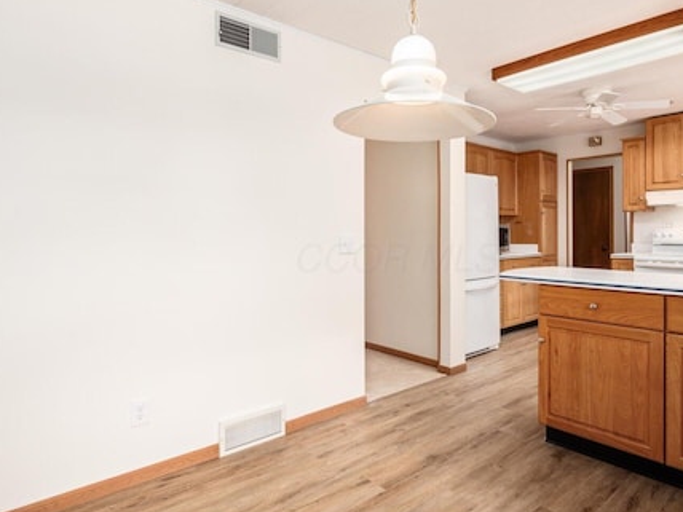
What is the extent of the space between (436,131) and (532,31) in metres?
1.89

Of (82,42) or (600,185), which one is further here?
(600,185)

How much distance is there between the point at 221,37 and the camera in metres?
2.64

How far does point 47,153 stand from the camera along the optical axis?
2210 millimetres

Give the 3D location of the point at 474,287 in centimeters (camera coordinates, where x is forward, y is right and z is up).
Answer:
(431, 127, -30)

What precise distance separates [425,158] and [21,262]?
303cm

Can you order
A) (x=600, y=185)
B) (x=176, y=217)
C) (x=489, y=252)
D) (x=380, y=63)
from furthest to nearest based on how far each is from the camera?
(x=600, y=185) → (x=489, y=252) → (x=380, y=63) → (x=176, y=217)

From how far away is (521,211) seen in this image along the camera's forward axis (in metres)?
5.92

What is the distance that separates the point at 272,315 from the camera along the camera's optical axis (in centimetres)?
288

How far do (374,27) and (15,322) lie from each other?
2.40 m

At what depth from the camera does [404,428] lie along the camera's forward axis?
9.53ft

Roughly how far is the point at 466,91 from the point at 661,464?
322 centimetres

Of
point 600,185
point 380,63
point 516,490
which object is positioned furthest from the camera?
point 600,185

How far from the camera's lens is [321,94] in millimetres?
3050

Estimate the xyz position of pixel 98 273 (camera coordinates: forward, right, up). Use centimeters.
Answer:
(233, -111, -8)

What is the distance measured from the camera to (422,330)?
4278 mm

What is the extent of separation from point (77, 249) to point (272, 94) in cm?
133

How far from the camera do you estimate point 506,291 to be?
17.0 ft

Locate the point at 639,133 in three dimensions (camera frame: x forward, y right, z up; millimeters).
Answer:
(5029, 3419, 1413)

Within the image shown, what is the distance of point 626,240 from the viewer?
6591 mm

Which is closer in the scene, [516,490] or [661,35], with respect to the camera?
[516,490]

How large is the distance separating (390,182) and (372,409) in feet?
7.30
